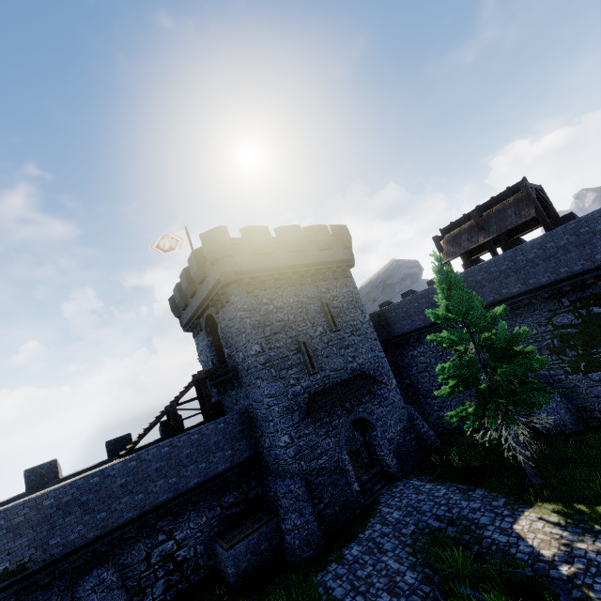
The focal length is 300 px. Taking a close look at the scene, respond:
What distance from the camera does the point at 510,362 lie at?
12.4m

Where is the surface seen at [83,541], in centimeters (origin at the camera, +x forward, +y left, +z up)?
(1264, 914, -1013)

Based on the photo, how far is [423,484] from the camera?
53.3 feet

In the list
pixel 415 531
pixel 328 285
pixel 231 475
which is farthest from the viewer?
pixel 328 285

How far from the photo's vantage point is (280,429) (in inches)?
618

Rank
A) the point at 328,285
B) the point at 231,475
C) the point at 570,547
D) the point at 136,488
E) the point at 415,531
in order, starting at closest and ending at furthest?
the point at 570,547
the point at 415,531
the point at 136,488
the point at 231,475
the point at 328,285

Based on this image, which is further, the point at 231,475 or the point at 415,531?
the point at 231,475

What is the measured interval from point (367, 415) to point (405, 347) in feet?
28.3

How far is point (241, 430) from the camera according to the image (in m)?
17.6

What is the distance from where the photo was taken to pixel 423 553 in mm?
11391

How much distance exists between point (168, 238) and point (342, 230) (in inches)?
522

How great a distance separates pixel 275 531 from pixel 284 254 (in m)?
15.1

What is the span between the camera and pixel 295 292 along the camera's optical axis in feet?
63.6

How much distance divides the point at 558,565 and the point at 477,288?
1432 cm

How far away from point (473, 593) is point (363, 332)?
15.1m

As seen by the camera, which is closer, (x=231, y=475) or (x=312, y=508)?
(x=312, y=508)

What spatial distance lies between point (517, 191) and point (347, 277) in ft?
39.0

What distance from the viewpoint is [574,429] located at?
1644 cm

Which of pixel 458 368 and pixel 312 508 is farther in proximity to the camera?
pixel 312 508

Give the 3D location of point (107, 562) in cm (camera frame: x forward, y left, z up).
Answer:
(1302, 836, -1133)

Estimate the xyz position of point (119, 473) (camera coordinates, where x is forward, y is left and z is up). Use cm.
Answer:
(1405, 845, -810)

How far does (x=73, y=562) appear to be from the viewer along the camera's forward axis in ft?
40.6

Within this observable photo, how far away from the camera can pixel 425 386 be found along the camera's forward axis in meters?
24.3
